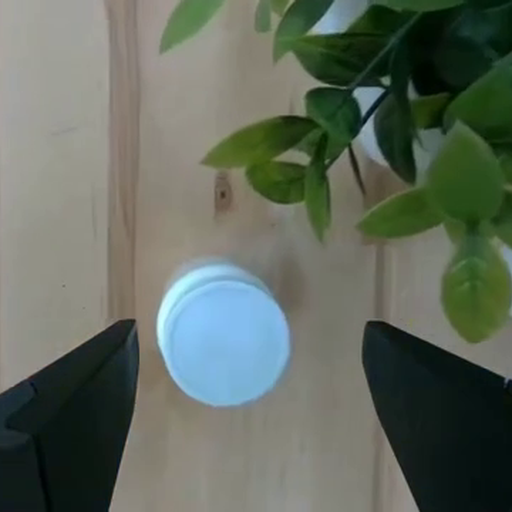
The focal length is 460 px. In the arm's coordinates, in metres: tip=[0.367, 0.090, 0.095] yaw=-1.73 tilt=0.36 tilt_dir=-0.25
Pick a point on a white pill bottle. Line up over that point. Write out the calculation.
White pill bottle: at (222, 342)
Going straight down, the gripper lands at: (247, 331)
Offset right in the picture ≈ -0.007 m
Offset up in the picture ≈ -0.002 m
Picture right, in the arm's axes = (cos(yaw), sin(yaw)) = (cos(-1.73), sin(-1.73)) = (-0.159, -0.987)
Picture up, in the arm's axes = (-sin(yaw), cos(yaw)) = (0.987, -0.159)
Move = offset right × picture right + offset up × picture up = -0.007 × (-0.159, -0.987) + (-0.002) × (0.987, -0.159) = (-0.001, 0.007) m
New position = tip + move = (0.367, 0.090) + (-0.001, 0.007) = (0.366, 0.097) m
Length of the move = √((-0.001)² + 0.007²) = 0.007 m
Lined up already (within 0.02 m)? 0.007 < 0.02, so yes
